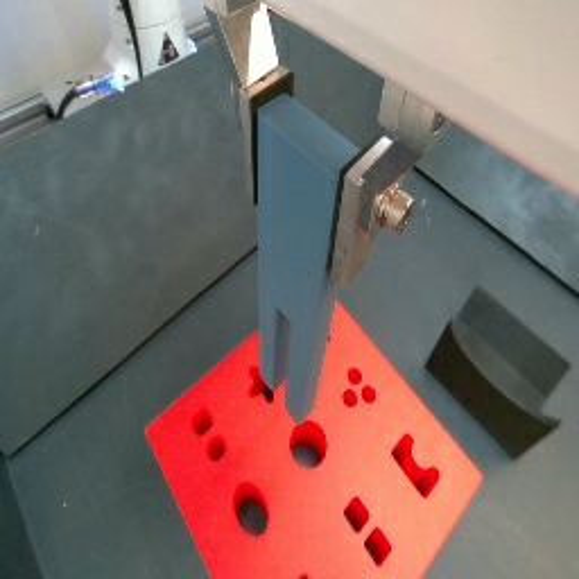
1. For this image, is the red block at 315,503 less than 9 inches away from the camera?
no
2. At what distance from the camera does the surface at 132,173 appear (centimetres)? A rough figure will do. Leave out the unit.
42
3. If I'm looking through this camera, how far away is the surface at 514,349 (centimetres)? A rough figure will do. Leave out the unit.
43
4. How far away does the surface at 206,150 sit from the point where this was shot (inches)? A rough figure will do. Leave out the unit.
18
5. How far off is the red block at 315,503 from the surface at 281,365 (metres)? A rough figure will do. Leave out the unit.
0.14
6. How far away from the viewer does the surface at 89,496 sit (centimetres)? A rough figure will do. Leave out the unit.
36
